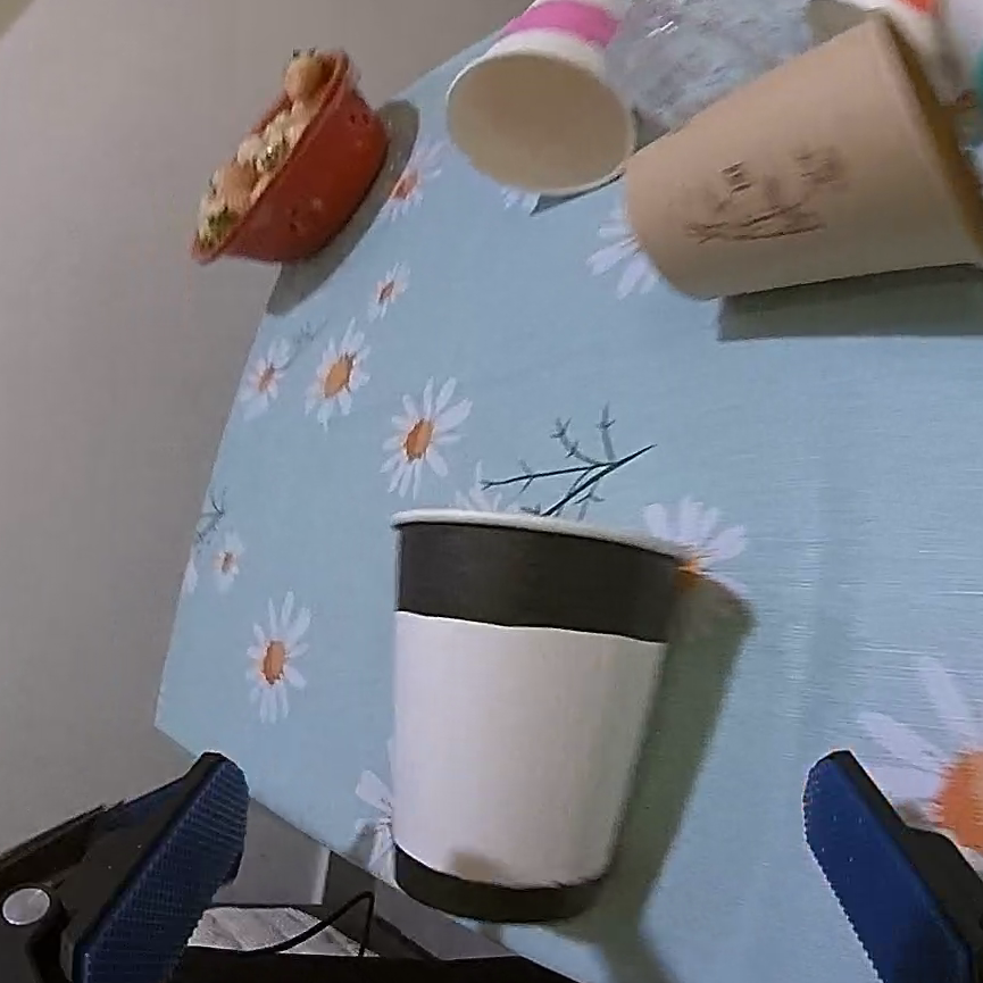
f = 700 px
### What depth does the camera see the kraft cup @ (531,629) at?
5.7 inches.

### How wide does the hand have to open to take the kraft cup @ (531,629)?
2.4 inches.

